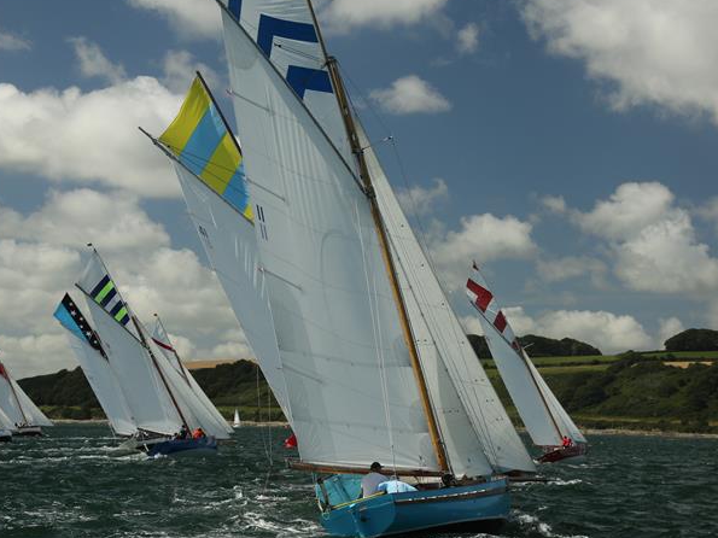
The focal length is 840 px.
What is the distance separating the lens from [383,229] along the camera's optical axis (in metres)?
27.5

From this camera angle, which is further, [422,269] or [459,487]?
[422,269]

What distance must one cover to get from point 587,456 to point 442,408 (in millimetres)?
56465

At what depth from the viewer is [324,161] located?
27.5m

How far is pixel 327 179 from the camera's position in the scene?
2753 centimetres

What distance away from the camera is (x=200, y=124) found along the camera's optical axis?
43422 millimetres

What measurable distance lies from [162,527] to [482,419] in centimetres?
1284

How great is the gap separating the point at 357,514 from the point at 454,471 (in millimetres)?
3817

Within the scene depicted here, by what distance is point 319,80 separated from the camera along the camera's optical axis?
27.9 metres

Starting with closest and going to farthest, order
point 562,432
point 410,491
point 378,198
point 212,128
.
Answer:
point 410,491 → point 378,198 → point 212,128 → point 562,432

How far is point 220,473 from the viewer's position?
57.6m

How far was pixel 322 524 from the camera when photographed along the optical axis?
28.4m

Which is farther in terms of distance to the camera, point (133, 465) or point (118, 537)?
point (133, 465)

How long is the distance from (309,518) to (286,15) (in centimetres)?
1953

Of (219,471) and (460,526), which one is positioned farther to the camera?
(219,471)

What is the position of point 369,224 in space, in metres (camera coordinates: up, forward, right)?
(1.44, 27.57, 0.36)

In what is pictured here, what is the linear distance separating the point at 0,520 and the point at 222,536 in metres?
10.0

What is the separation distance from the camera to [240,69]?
2816cm

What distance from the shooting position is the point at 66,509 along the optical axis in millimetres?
36918

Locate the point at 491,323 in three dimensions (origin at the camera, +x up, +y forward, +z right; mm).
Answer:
(-3841, 58867, 9294)

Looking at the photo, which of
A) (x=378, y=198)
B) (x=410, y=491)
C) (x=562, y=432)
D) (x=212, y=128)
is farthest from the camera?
(x=562, y=432)

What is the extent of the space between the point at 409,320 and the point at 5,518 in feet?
61.4

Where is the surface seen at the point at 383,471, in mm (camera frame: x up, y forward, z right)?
(-6615, 27604, 792)
